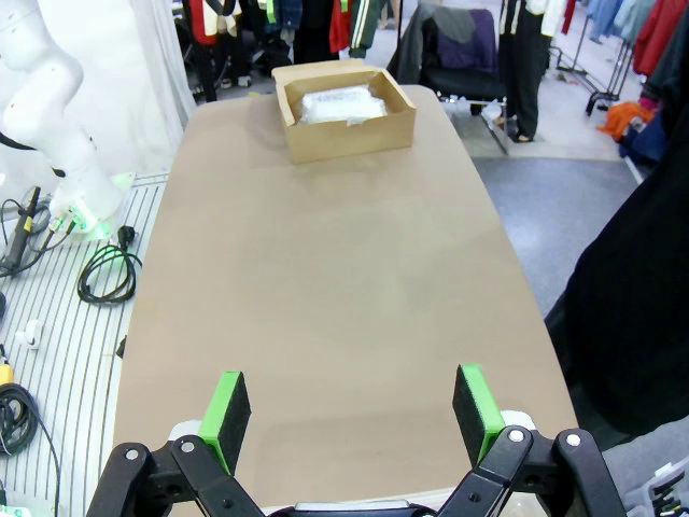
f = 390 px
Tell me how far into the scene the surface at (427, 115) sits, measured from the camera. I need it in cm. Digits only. 82.3
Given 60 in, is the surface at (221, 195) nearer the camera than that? yes
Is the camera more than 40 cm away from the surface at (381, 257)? yes
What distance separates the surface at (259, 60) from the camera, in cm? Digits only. 276.3
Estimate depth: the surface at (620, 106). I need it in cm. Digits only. 228.5
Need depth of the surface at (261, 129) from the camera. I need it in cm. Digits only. 79.9
